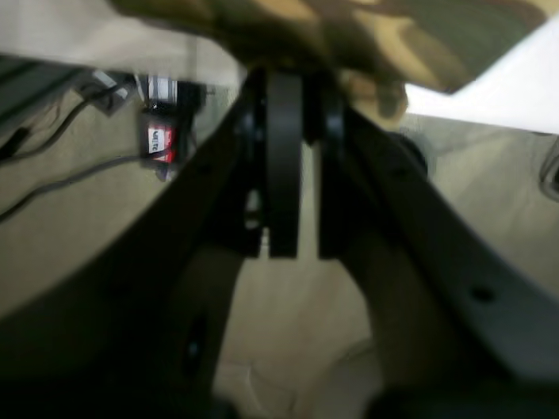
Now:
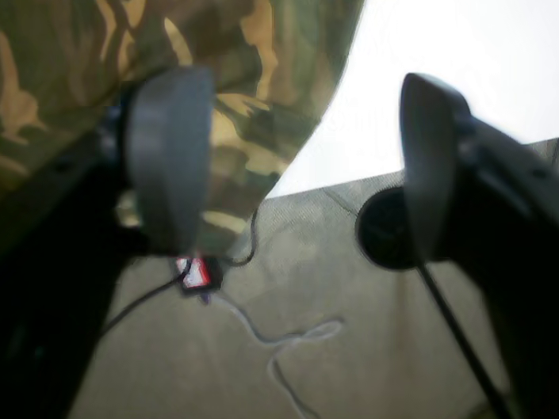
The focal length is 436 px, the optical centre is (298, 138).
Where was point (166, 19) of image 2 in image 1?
out of view
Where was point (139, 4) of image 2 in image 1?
out of view
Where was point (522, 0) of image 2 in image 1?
out of view
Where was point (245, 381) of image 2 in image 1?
hidden
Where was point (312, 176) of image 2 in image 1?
[487, 110]
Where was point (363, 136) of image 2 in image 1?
out of view
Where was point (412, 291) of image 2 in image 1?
hidden
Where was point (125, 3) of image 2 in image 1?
out of view
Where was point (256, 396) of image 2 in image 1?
hidden
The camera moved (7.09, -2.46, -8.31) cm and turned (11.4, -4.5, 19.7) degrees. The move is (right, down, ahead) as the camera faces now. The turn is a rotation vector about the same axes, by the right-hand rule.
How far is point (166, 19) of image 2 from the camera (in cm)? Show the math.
In image 1: out of view, so can't triangulate
Depth by eye ~ 21.2 cm
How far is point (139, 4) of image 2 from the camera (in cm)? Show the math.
In image 1: out of view, so can't triangulate
Depth by eye ~ 20.9 cm
